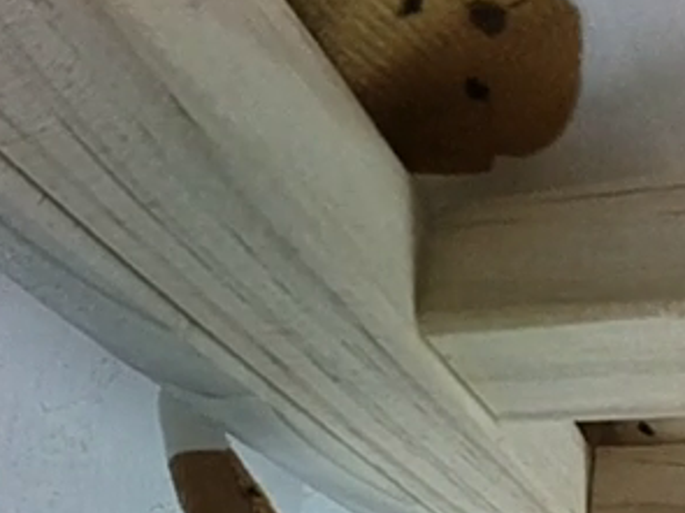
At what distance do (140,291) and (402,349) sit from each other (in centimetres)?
2.6

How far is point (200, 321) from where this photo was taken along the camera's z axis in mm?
72

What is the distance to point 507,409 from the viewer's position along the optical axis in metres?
0.087

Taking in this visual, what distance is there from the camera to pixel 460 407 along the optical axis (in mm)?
85

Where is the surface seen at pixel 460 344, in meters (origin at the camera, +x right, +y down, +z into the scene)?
(0.011, 0.009, 0.076)

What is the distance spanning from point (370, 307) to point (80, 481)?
139 mm

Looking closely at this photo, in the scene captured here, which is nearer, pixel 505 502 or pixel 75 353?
pixel 505 502

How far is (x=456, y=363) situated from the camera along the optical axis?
0.080 metres

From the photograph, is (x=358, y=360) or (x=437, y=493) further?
(x=437, y=493)

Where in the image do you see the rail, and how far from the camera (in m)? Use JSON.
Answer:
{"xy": [231, 298], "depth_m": 0.070}

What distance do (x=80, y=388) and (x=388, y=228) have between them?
13.9 centimetres

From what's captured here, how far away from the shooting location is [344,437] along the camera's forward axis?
89mm

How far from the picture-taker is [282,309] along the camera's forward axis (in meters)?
0.072

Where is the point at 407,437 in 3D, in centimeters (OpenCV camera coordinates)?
(0.7, 2.1, 8.9)

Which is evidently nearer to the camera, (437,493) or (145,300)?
(145,300)

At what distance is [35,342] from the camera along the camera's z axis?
179 millimetres

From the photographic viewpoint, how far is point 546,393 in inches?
3.19

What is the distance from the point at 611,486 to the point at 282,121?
95 mm
